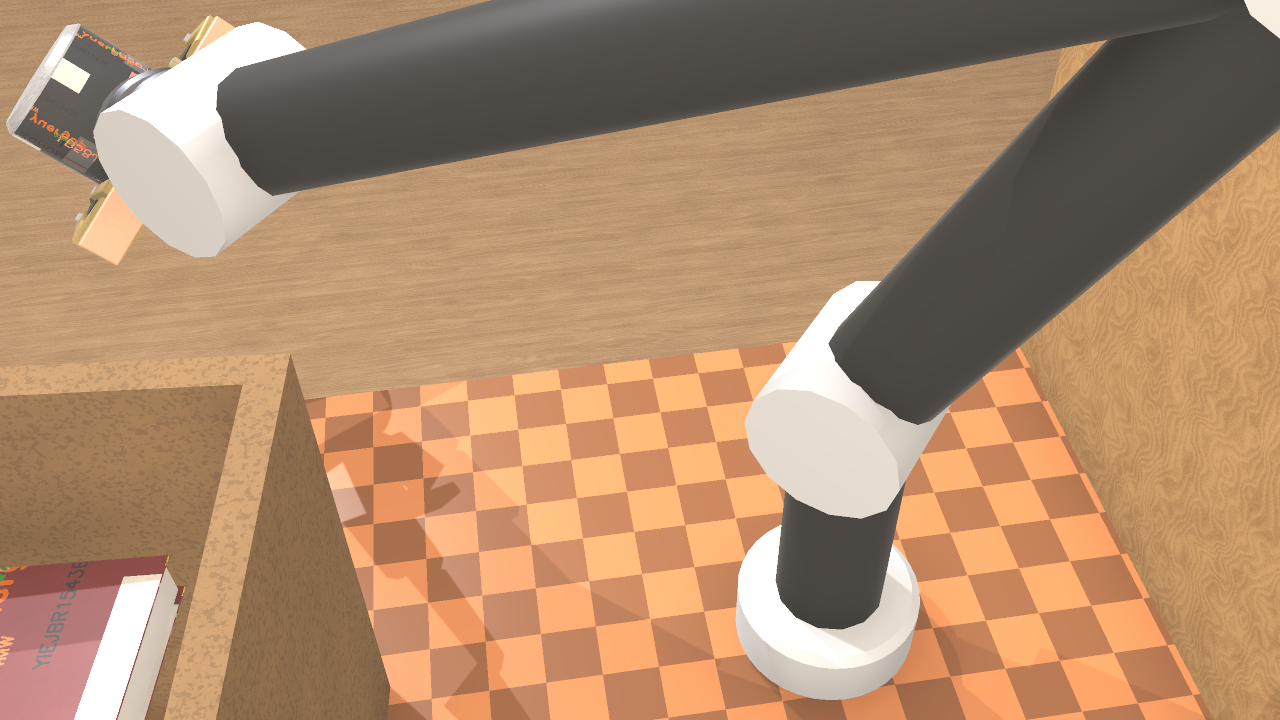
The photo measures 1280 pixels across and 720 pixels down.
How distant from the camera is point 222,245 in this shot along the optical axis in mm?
468

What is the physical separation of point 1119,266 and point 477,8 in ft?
1.168

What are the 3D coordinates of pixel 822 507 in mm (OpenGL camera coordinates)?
(71, -58, -490)

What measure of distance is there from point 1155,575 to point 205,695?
0.455 m

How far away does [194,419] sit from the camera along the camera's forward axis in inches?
16.98

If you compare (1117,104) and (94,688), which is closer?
(1117,104)

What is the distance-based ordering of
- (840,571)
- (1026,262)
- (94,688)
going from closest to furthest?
(1026,262)
(94,688)
(840,571)

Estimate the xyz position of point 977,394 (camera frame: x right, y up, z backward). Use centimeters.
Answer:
(19.2, -2.0, -71.2)

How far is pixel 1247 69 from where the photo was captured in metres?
0.307

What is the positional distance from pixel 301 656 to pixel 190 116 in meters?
0.194

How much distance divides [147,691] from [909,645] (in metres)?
0.332

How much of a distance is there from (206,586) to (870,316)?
0.773ft

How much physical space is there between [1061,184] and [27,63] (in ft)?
7.860

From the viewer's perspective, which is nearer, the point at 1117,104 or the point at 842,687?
the point at 1117,104

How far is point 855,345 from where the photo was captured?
1.476 ft

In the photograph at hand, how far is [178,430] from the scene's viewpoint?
435mm

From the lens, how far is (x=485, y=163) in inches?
82.39

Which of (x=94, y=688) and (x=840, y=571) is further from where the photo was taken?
(x=840, y=571)

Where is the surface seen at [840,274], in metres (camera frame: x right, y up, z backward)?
(0.301, 0.128, -1.883)

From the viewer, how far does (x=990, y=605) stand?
0.613 metres

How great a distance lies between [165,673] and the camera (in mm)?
543

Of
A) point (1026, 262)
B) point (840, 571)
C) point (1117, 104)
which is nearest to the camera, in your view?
point (1117, 104)

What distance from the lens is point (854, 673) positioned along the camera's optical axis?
0.559 metres
